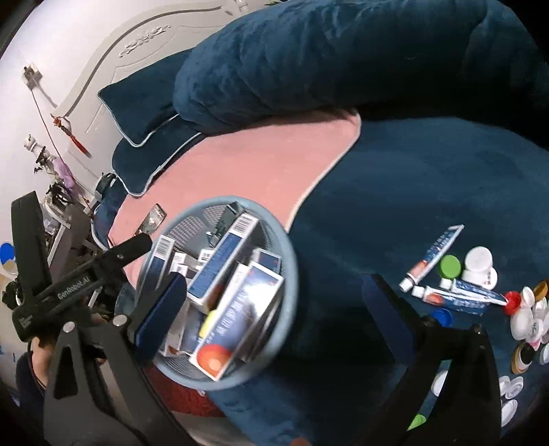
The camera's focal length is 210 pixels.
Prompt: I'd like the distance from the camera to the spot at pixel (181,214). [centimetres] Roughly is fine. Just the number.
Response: 32

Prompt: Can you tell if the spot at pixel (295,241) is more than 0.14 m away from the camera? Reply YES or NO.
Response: YES.

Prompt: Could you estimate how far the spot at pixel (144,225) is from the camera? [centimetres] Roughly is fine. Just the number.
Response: 49

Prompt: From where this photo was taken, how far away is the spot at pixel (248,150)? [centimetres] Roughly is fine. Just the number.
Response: 49

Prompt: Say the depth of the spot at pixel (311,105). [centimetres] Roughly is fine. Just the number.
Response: 42

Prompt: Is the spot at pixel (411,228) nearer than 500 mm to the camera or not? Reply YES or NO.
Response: YES.

